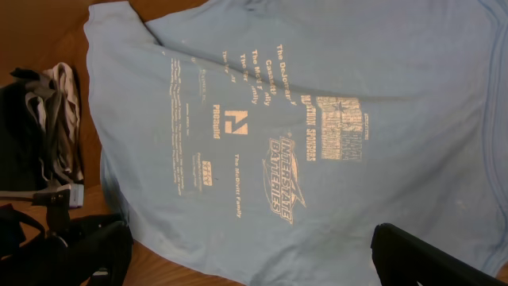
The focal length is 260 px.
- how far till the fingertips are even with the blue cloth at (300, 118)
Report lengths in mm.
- Approximately 269 millimeters.
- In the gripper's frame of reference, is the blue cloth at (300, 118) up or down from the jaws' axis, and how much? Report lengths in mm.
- It's 49 millimeters down.
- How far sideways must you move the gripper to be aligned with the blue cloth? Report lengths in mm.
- 66 millimeters to the right, more or less.
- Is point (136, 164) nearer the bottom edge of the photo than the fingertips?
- No.
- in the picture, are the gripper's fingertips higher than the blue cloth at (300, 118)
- No.
